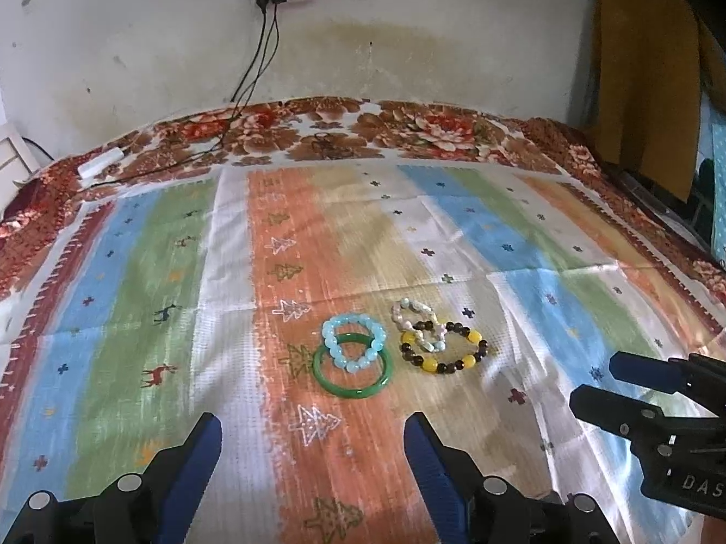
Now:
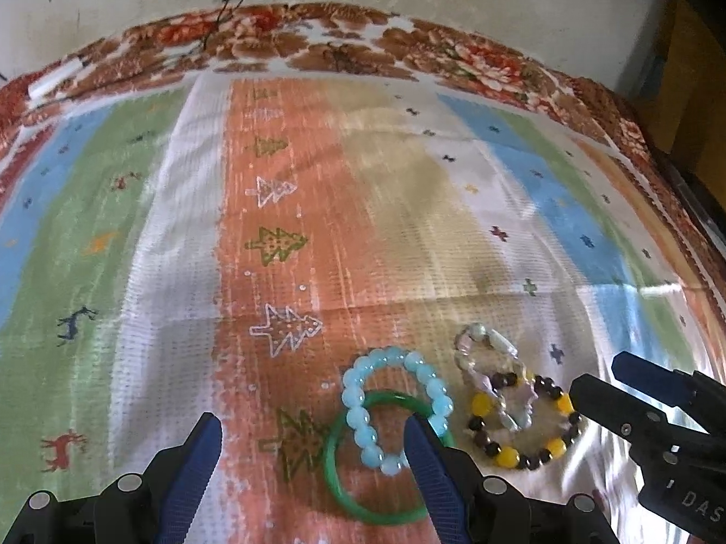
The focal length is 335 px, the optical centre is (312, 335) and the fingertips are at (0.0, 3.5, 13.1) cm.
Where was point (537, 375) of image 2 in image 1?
[449, 322]
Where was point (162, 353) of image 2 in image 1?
[223, 325]
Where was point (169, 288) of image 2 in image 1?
[224, 295]
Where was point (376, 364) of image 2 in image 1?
[342, 321]
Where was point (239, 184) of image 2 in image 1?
[260, 242]
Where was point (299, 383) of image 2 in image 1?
[299, 332]
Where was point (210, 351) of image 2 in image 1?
[250, 321]
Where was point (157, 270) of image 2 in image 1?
[217, 287]
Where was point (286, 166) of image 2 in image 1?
[289, 230]
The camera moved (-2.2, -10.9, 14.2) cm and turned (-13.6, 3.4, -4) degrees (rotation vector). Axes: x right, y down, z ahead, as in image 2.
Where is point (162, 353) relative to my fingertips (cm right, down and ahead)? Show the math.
In image 1: (223, 325)
Lens distortion: small
Corrected for the turn = (223, 325) rotated by (13.6, -3.4, 4) degrees = (201, 235)
Disparity in y = 235 - 353 = -118 px
Pixels from centre = 235 - 335 = -100 px
Depth = (focal length * move down - pixels from centre * move ahead) / disparity = (335 * (-10.9) - (-100) * 14.2) / (-118) = (-3651.5 - (-1420)) / (-118) = -2231.5 / (-118) = 18.9 cm
Right of the camera ~ -9.1 cm
Down from the camera ~ 1.1 cm
From the fingertips = (right, down, depth) - fingertips = (-9.1, 1.1, 18.9) - (0.0, 3.5, 13.1) = (-9.1, -2.4, 5.8) cm
Would the fingertips close on that exact spot? no
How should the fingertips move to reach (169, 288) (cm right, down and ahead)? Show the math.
In image 1: (224, 295)
Lens distortion: small
Corrected for the turn = (224, 295) rotated by (13.6, -3.4, 4) degrees = (202, 201)
Disparity in y = 201 - 288 = -87 px
Pixels from centre = 201 - 335 = -134 px
Depth = (focal length * move down - pixels from centre * move ahead) / disparity = (335 * (-10.9) - (-134) * 14.2) / (-87) = (-3651.5 - (-1902.8)) / (-87) = -1748.7 / (-87) = 20.1 cm
Right of the camera ~ -9.2 cm
Down from the camera ~ -3.0 cm
From the fingertips = (right, down, depth) - fingertips = (-9.2, -3.0, 20.1) - (0.0, 3.5, 13.1) = (-9.2, -6.5, 7.0) cm
Would the fingertips close on that exact spot? no
